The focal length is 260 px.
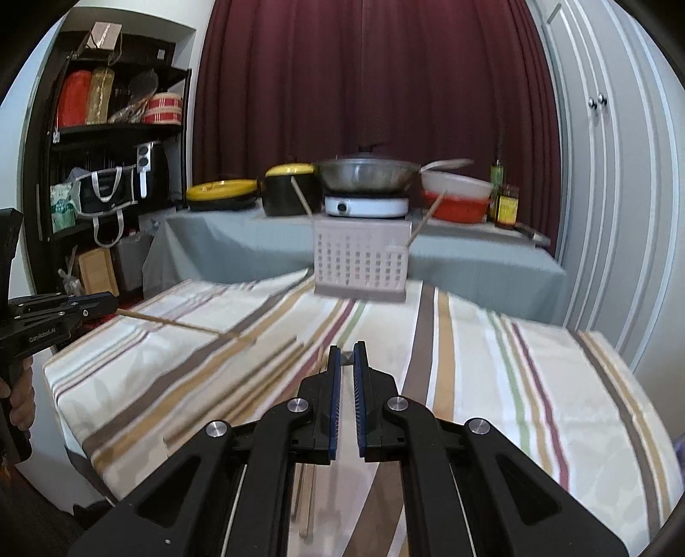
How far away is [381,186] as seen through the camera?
0.65m

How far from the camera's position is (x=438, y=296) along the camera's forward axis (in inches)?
21.27

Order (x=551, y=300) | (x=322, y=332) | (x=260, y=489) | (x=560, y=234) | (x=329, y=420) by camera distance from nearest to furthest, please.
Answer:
(x=260, y=489) → (x=329, y=420) → (x=322, y=332) → (x=551, y=300) → (x=560, y=234)

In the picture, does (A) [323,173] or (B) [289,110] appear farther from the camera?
(B) [289,110]

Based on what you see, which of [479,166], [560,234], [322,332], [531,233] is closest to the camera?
[322,332]

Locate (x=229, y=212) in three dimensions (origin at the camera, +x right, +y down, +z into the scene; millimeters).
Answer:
(-426, -277, 863)

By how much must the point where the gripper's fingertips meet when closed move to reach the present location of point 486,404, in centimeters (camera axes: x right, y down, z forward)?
(16.2, 9.8, 12.2)

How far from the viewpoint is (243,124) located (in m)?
1.11

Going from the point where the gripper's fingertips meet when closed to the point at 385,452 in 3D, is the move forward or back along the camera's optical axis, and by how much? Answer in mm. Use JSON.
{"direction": "back", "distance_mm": 70}

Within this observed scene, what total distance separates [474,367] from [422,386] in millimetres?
87

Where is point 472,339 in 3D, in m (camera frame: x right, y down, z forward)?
(0.203, 0.081, 0.380)

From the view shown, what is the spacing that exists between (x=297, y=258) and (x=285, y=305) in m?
0.23

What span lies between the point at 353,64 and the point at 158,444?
1.37 metres

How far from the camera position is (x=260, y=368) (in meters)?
0.32

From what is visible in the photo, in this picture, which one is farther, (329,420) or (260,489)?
(329,420)

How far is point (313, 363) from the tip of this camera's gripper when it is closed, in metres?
0.22

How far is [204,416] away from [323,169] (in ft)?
2.13

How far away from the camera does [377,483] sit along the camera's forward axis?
6.96 inches

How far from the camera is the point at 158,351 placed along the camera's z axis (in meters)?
0.33

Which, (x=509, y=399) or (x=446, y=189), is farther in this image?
(x=446, y=189)

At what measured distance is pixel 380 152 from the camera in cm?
100.3

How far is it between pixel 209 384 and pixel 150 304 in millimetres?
349

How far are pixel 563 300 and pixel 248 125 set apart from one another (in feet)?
4.97

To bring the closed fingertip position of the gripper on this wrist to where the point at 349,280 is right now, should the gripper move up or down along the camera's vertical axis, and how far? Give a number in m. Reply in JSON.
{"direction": "up", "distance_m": 0.052}

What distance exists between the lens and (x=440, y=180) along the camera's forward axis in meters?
0.61

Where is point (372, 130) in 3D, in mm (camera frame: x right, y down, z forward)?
(113, -671, 968)

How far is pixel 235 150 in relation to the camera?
1167 mm
